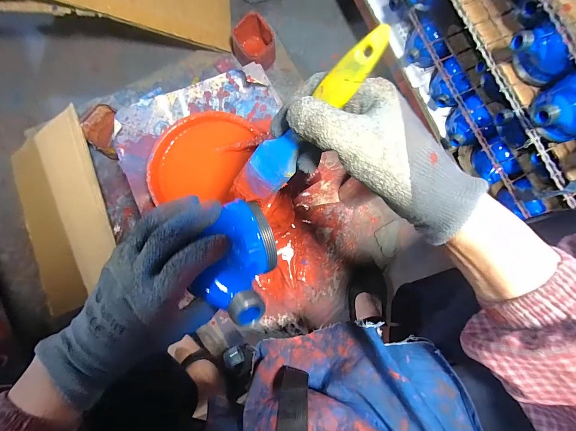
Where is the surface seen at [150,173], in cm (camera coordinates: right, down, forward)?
(-19.2, -5.8, 40.8)

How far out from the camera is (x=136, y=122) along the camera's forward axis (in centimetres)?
44.5

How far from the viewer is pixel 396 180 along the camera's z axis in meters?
0.180

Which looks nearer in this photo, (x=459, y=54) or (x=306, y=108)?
(x=306, y=108)

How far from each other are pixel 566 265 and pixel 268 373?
0.334 meters

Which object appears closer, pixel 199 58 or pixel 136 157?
pixel 136 157

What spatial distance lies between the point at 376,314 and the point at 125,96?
0.734 metres

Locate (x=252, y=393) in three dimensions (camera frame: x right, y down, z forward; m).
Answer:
(-0.041, 0.207, 0.339)

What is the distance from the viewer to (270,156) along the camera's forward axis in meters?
0.234

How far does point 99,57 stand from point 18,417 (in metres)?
0.774

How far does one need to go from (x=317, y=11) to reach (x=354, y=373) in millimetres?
825

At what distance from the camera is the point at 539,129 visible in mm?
417

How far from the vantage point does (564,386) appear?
18.0 cm

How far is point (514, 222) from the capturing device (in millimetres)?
191

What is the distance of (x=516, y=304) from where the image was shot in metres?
0.191

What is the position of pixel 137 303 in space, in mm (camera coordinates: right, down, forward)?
(-111, 65, 215)

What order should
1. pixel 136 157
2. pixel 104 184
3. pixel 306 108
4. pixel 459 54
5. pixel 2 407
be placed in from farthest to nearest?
pixel 104 184, pixel 459 54, pixel 136 157, pixel 2 407, pixel 306 108

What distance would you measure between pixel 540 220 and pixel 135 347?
1.423 feet

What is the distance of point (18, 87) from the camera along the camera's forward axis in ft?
2.252

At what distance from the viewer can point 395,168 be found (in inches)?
6.96

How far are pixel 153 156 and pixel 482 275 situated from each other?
405 millimetres

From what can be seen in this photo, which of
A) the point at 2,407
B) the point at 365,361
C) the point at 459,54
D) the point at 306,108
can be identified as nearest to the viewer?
the point at 306,108
